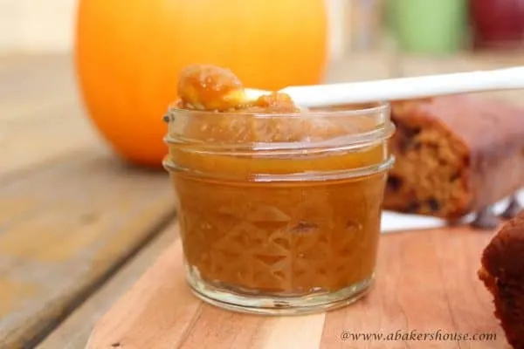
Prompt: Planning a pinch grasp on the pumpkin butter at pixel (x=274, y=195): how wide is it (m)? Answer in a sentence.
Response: I'd put it at 0.075m.

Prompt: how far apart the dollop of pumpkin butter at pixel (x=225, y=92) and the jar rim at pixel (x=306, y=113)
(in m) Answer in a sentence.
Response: It's about 0.026m.

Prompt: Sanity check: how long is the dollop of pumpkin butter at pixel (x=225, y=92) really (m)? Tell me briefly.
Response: Probably 0.037m.

